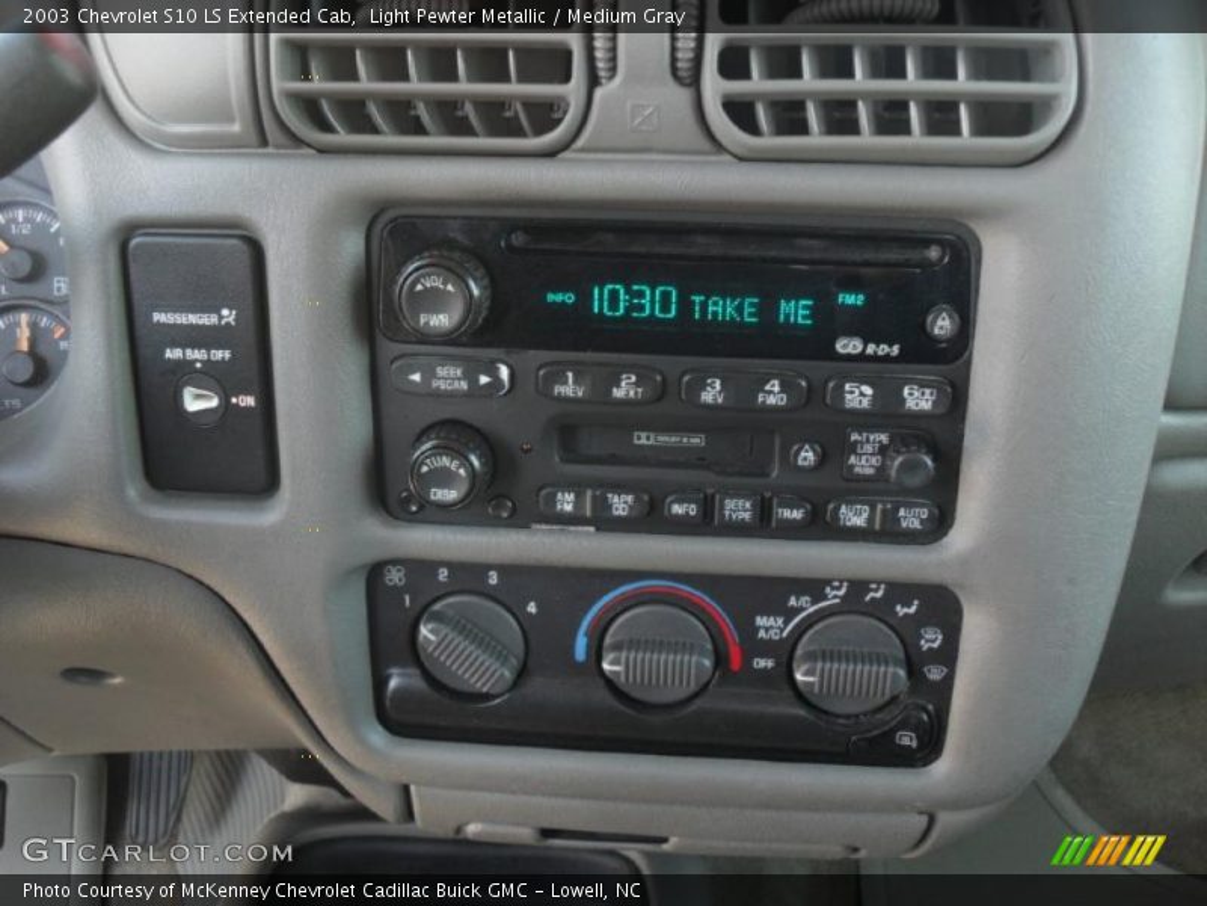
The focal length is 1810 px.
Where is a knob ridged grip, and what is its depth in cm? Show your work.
Location: (658, 654)
Opposite edges: (601, 645), (715, 665)
Size in pixels = √((715 - 601)² + (665 - 645)²) = 116 px
Physical size ≈ 3.8 cm
Depth = focal length · physical size / size in pixels = 1810 · 3.8 / 116 = 59.3 cm
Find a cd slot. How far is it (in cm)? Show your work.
Location: (729, 246)
Opposite edges: (506, 240), (946, 255)
Size in pixels = √((946 - 506)² + (255 - 240)²) = 440 px
Physical size ≈ 13.1 cm
Depth = focal length · physical size / size in pixels = 1810 · 13.1 / 440 = 53.9 cm
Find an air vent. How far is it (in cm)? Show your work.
Location: (430, 91)
Opposite edges: (273, 85), (587, 94)
Size in pixels = √((587 - 273)² + (94 - 85)²) = 314 px
Physical size ≈ 9.2 cm
Depth = focal length · physical size / size in pixels = 1810 · 9.2 / 314 = 53.0 cm
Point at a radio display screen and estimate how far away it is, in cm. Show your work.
Location: (706, 292)
Opposite edges: (385, 274), (969, 305)
Size in pixels = √((969 - 385)² + (305 - 274)²) = 585 px
Physical size ≈ 17.5 cm
Depth = focal length · physical size / size in pixels = 1810 · 17.5 / 585 = 54.1 cm
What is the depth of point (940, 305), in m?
0.535
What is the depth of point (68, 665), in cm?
64.5
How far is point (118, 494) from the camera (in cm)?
58.1
